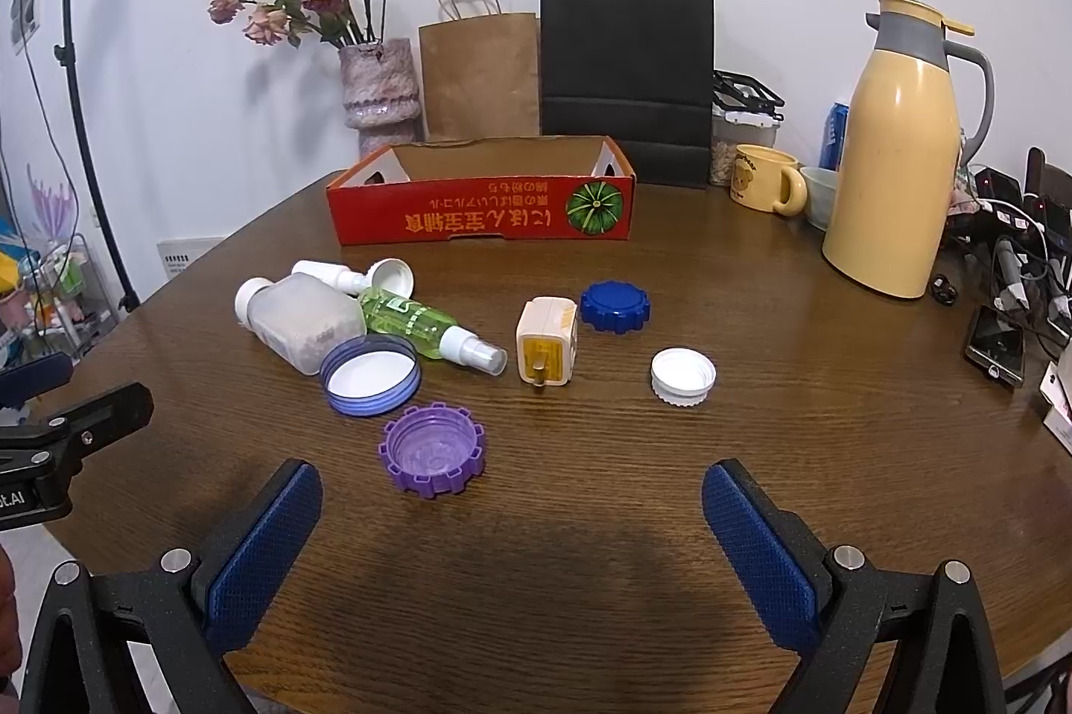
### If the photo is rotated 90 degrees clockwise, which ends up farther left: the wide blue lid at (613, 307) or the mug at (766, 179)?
The wide blue lid

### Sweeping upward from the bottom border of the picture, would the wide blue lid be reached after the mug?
No

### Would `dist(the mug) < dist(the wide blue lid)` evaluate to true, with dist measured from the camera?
No

